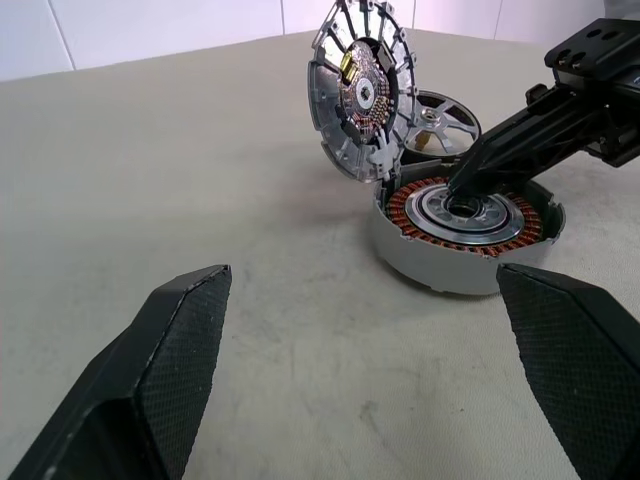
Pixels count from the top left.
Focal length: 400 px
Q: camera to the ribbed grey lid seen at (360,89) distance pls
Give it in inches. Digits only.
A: 7.3
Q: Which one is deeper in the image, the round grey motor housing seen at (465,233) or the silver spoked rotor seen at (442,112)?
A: silver spoked rotor
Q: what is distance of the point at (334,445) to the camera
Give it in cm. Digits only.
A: 12.1
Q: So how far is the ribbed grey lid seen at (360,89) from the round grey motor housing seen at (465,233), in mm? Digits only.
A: 84
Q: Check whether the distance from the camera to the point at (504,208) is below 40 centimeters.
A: yes
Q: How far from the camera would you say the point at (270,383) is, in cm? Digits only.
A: 14.0
